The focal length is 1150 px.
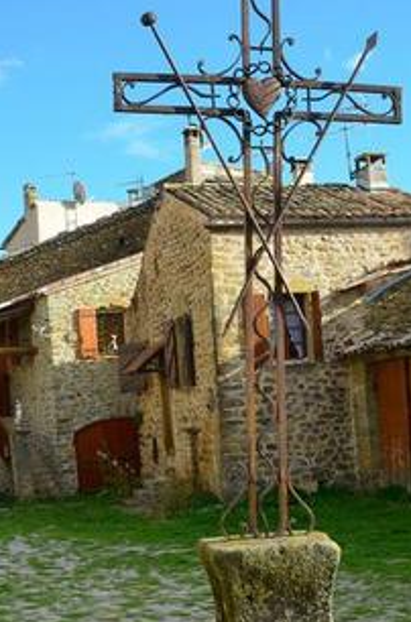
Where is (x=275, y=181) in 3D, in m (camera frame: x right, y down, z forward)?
(0.24, -0.45, 4.03)

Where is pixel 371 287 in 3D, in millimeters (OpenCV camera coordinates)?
(2896, -410, 20062)

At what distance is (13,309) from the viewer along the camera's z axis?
25829mm

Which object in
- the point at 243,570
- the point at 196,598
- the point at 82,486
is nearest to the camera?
the point at 243,570

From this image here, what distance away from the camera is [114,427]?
2612 cm

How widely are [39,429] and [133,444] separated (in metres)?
2.13

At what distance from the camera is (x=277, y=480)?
3935 millimetres

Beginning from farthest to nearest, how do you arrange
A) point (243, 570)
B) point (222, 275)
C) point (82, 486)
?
point (82, 486), point (222, 275), point (243, 570)

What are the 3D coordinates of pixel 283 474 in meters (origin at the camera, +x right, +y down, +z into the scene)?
(0.27, 0.56, 3.89)

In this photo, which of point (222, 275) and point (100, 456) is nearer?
point (222, 275)

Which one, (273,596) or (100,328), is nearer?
(273,596)

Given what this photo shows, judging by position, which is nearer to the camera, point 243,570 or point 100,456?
point 243,570

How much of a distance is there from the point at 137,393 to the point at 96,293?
244 cm

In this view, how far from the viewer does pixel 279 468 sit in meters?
3.91

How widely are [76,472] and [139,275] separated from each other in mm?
4607

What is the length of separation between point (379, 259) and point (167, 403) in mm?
5266

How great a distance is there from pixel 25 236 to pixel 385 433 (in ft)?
67.6

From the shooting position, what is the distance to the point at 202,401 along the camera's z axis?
2075cm

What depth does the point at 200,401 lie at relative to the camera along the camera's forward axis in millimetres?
20880

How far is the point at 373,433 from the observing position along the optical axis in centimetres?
2023

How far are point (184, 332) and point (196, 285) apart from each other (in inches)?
48.6

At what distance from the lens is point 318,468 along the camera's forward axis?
20.5m

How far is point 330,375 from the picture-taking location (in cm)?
2074
